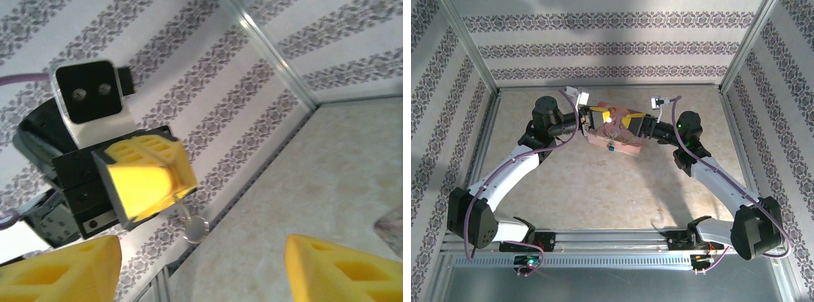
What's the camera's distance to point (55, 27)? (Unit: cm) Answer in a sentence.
Point (55, 27) has a depth from the camera of 65 cm.
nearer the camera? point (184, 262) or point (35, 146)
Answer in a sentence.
Looking at point (184, 262) and point (35, 146), the camera sits closer to point (35, 146).
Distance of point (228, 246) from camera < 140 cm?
yes
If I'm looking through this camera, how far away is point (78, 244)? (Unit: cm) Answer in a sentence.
Seen from the camera, point (78, 244) lies at a depth of 8 cm.
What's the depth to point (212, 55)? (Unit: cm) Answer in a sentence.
From the lens, point (212, 55) is about 76 cm away.
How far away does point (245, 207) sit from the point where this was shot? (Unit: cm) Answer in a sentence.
Measured from the camera, point (245, 207) is 70 cm away.
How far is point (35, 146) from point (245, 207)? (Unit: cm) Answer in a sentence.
Measured point to point, point (35, 146) and point (245, 207) are 57 cm apart.
